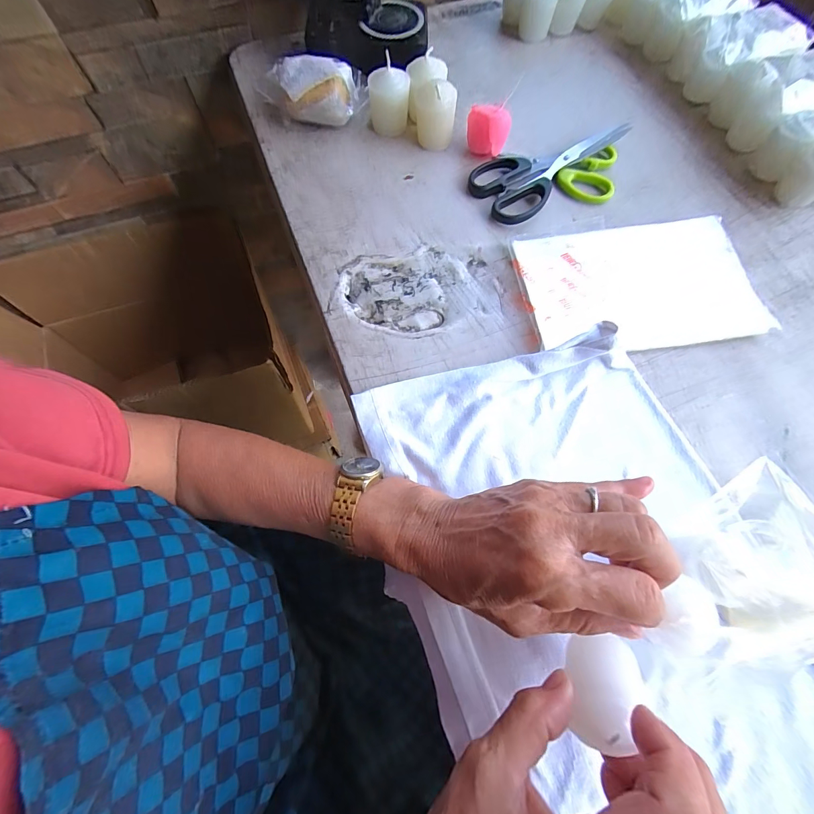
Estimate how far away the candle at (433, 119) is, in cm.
35.3
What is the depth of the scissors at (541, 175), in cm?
35.5
